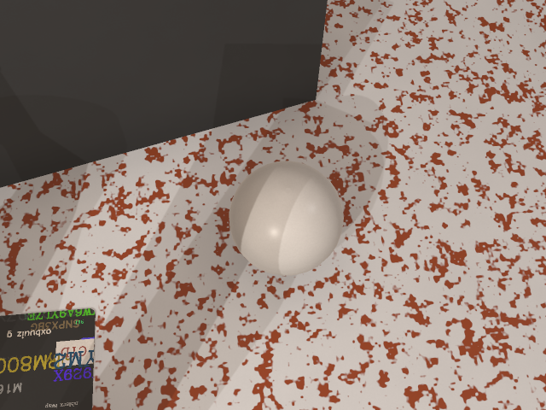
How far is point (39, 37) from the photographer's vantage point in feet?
0.92

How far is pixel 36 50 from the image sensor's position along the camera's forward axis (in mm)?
287

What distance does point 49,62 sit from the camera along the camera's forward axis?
29.5 cm

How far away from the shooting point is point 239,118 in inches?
15.10

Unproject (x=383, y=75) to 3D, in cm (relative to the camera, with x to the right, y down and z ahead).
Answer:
(6.8, -8.0, 40.3)

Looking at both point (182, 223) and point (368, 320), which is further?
point (182, 223)

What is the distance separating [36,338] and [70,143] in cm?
10.3

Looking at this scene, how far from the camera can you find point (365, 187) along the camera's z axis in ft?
1.20

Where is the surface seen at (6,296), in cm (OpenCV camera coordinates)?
(-13.6, 4.7, 33.4)

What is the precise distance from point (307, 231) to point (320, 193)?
0.02 m

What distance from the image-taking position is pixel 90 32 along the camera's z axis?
28.8cm

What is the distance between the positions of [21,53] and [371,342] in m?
0.21

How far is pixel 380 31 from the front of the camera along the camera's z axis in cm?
41.9

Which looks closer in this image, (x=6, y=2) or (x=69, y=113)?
(x=6, y=2)

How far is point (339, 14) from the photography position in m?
0.42

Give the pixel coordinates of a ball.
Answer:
(286,218)

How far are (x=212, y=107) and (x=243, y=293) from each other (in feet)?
0.35

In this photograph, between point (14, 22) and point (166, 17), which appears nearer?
point (14, 22)
